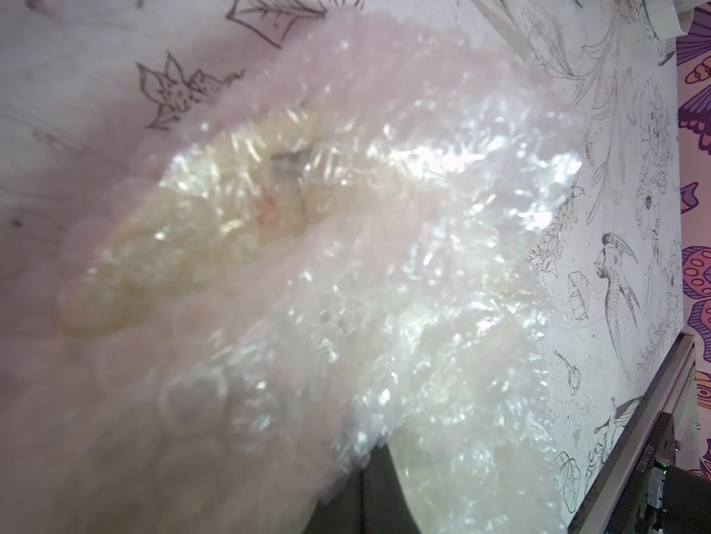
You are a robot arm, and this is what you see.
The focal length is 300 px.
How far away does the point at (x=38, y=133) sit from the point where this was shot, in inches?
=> That's 2.5 inches.
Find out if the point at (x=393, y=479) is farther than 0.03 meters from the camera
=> Yes
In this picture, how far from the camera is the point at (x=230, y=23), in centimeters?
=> I'd say 8.3 centimeters.
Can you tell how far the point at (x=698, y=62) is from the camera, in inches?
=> 15.9 inches from the camera.
